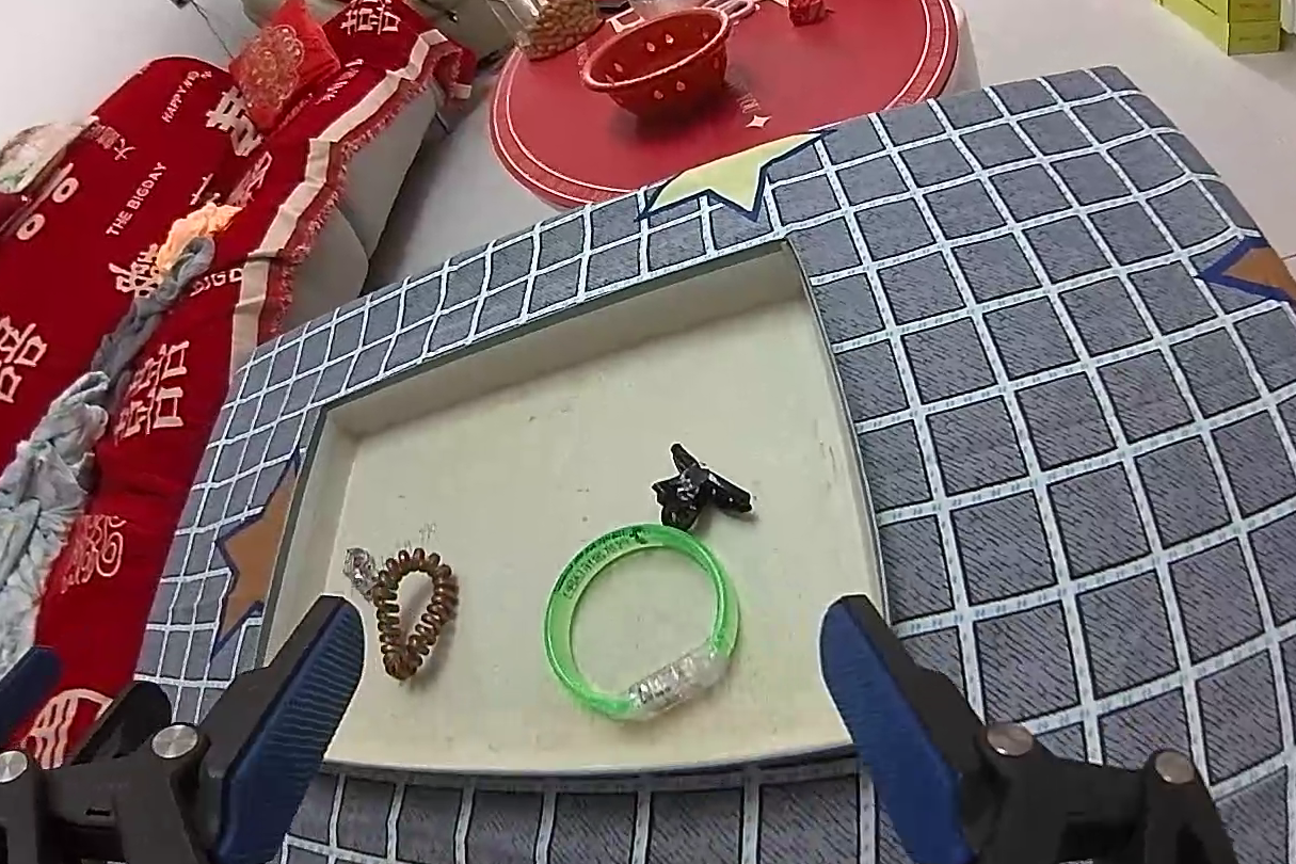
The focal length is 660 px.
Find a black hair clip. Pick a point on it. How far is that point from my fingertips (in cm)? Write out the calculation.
Where the fingertips would meet: at (594, 612), depth ≈ 12.9 cm
Black hair clip: at (699, 490), depth ≈ 24.5 cm
Ahead = object depth − fingertip depth = 24.5 − 12.9 = 11.6 cm
Right of the fingertips ≈ 4.0 cm
Down from the fingertips ≈ -1.4 cm
Distance = √(ahead² + right² + down²) = √(11.6² + 4.0² + (-1.4)²) = 12.3 cm
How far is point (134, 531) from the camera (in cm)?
82.5
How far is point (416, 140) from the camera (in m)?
1.817
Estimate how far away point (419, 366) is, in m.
0.352
